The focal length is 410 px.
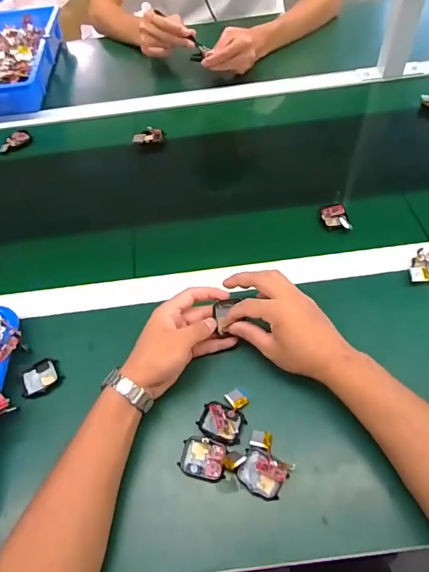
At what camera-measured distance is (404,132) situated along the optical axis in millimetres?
798

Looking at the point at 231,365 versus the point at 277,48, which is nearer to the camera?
the point at 231,365

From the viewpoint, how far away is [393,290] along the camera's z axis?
0.554 m

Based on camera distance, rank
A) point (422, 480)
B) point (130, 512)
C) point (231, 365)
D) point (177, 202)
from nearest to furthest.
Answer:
point (422, 480)
point (130, 512)
point (231, 365)
point (177, 202)

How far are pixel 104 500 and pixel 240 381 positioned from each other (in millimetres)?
181

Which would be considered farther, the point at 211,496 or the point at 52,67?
the point at 52,67

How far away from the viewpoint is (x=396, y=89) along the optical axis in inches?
30.15

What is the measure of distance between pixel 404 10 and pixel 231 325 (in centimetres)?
62.0

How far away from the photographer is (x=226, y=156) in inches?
50.57

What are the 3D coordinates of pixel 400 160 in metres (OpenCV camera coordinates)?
(0.381, -0.259, 0.838)

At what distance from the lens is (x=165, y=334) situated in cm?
42.7

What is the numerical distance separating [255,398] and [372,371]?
0.421 feet

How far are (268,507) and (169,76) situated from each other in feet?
2.721

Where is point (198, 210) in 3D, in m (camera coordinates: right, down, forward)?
(-0.053, -0.249, 1.357)

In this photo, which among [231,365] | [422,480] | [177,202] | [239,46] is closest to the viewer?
[422,480]

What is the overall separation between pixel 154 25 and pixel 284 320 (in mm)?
652

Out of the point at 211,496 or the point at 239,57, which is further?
the point at 239,57

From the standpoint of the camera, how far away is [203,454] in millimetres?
420

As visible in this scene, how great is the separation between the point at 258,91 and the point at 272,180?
504mm

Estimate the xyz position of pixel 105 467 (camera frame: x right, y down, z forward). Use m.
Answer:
(-0.101, 0.169, 0.380)

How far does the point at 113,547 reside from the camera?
37.4 cm

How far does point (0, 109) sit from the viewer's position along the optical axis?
766mm

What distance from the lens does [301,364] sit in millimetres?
408
